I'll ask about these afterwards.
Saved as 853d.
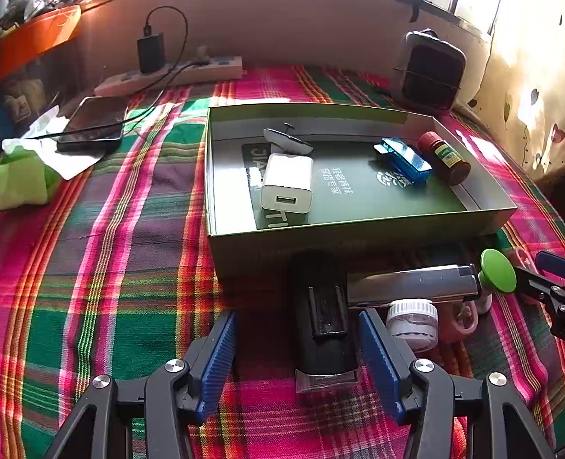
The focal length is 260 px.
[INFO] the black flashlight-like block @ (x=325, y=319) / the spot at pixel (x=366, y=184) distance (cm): 13.2
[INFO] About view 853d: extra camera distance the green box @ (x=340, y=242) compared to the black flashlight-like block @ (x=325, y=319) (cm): 2.8
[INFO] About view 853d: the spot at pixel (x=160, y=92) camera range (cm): 33.5
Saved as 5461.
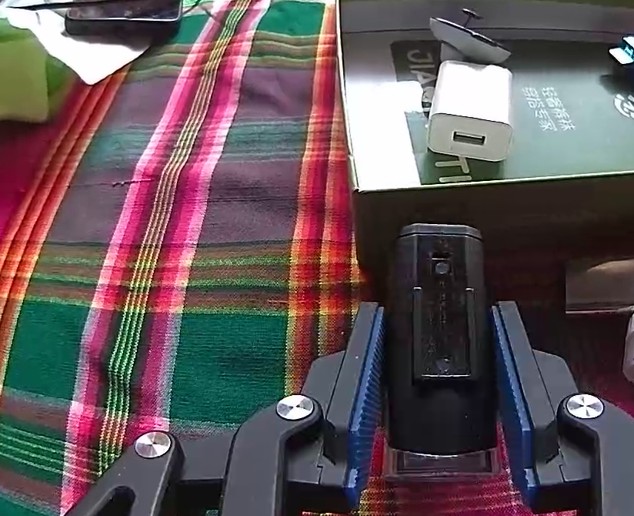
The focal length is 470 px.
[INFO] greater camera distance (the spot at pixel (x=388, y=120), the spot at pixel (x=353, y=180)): spot at pixel (x=388, y=120)
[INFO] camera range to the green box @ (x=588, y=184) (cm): 12.8
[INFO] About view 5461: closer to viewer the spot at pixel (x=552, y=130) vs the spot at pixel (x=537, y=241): spot at pixel (x=537, y=241)
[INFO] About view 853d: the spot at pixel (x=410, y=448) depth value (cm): 4.1
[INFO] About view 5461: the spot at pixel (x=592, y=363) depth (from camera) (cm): 13.1
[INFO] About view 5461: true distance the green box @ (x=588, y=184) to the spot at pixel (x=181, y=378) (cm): 14.3
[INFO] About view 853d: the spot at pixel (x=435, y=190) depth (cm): 21.3
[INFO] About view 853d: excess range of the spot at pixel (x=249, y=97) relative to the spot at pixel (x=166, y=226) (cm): 15.3
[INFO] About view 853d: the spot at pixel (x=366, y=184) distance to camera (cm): 20.4
